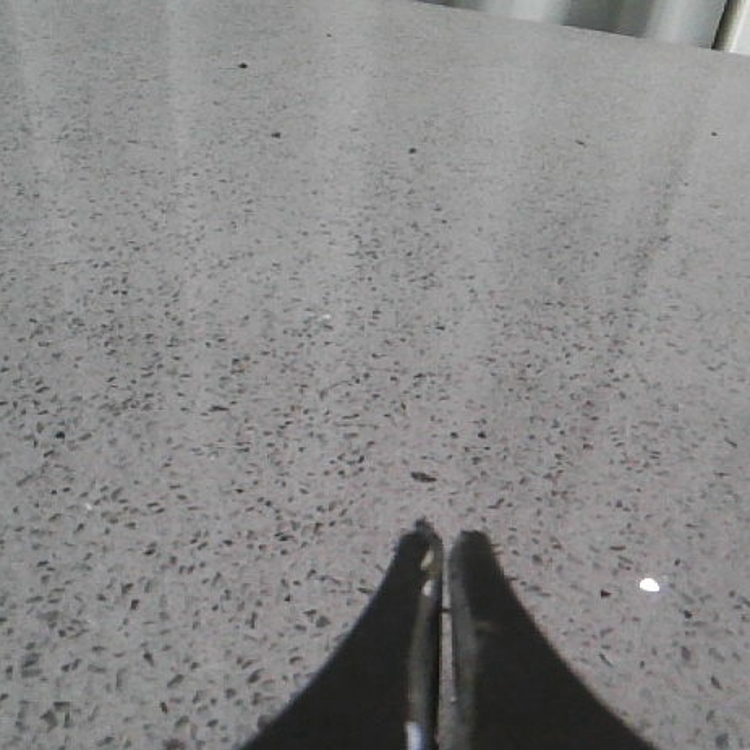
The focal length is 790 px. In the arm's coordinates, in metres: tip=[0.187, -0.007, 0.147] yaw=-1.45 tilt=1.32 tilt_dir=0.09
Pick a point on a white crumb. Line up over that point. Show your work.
White crumb: pixel (648, 585)
Where the gripper would land: (424, 739)
Error right in the image: about 0.050 m
Error up in the image: about 0.037 m
Image right, in the arm's axes = (cos(yaw), sin(yaw)) = (cos(-1.45), sin(-1.45)) = (0.121, -0.993)
Image up, in the arm's axes = (-sin(yaw), cos(yaw)) = (0.993, 0.121)
Move = error right * image right + error up * image up = 0.050 * (0.121, -0.993) + 0.037 * (0.993, 0.121) = (0.043, -0.045) m
Goal = tip + move = (0.187, -0.007) + (0.043, -0.045) = (0.230, -0.052) m
Length of the move = sqrt(0.043^2 + (-0.045)^2) = 0.062 m
Lined up to begin with (within 0.02 m)? 0.062 >= 0.02, so no
